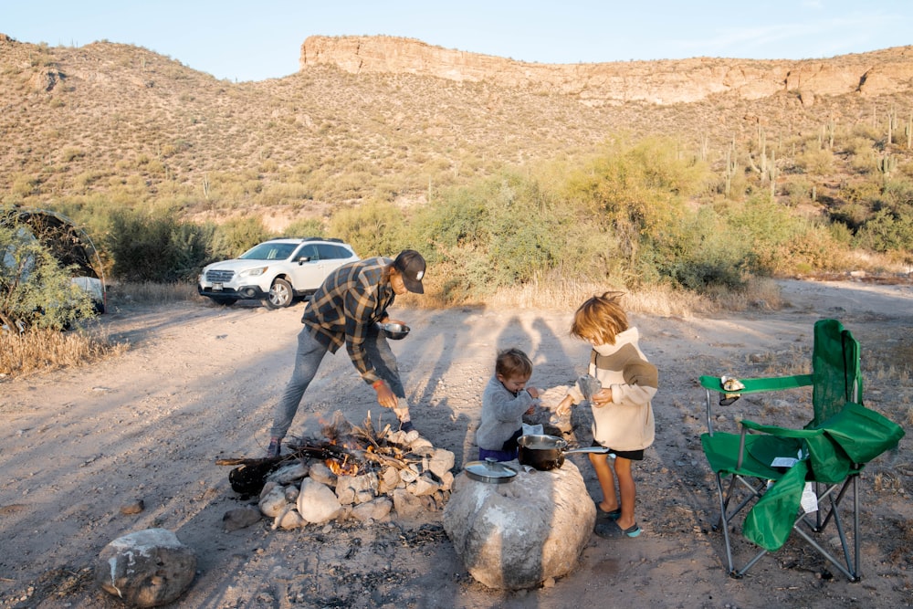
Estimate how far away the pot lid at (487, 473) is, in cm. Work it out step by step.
Edges: (464, 468), (517, 474)
Actual span ~ 29.1 cm
Span in the image = sqrt((517 - 464)**2 + (474 - 468)**2) = 53 px
Focal length ~ 620 px
Depth = focal length * actual span / span in the image = 620 * 29.1 / 53 = 340.4 cm
